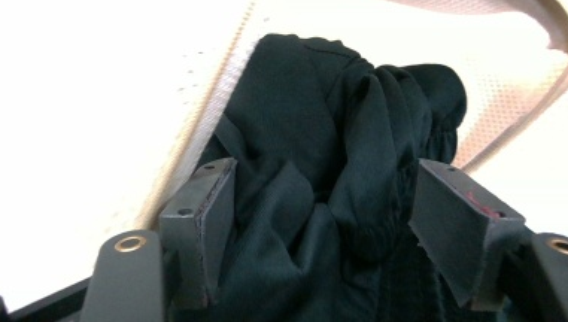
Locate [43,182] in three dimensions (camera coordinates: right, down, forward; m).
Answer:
(-0.124, 0.011, 0.170)

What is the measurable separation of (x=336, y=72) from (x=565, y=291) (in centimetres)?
10.6

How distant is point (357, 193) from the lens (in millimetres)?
101

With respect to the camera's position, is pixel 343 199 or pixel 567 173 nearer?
pixel 343 199

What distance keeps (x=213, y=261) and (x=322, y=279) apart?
0.033m

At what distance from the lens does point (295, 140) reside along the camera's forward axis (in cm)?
12.2

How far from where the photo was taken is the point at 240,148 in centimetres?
11.9

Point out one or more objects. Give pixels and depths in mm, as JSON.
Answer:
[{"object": "black garment", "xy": [337, 204], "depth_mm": 103}]

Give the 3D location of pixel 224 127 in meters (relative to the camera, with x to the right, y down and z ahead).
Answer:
(-0.022, -0.012, 0.121)

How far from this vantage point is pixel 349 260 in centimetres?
10.1

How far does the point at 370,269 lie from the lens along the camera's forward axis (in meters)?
0.100

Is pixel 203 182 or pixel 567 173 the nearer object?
pixel 203 182

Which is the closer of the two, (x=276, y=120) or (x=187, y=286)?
(x=187, y=286)

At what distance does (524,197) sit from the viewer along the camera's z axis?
0.203 metres

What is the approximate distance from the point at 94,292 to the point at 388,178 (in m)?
0.084

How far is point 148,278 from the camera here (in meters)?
0.055

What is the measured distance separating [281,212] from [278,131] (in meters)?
0.036

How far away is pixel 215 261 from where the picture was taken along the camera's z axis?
0.080 m
